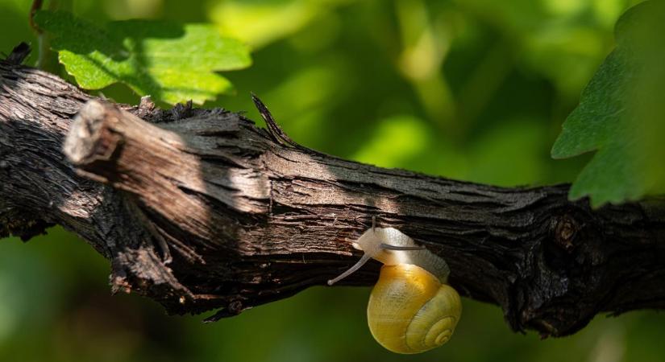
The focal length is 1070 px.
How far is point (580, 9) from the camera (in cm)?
29.4
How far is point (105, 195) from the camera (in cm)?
19.3
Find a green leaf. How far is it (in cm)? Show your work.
Position in the image: (146, 56)
Opposite edges: (36, 22), (249, 64)
Apparent size = sqrt((249 - 36)**2 + (64 - 22)**2) = 217 px
Real size ~ 4.8 cm
Depth = focal length * real size / apparent size = 1070 * 4.8 / 217 = 23.7 cm
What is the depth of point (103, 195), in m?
0.193
